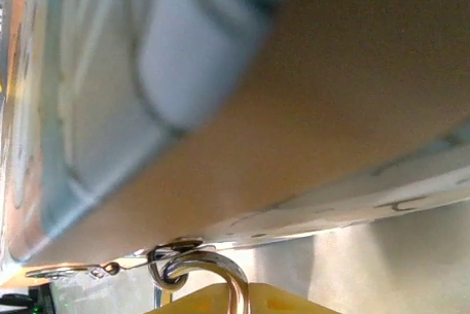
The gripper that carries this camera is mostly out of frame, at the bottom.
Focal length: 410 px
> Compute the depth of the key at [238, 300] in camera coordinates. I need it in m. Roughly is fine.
0.09 m.
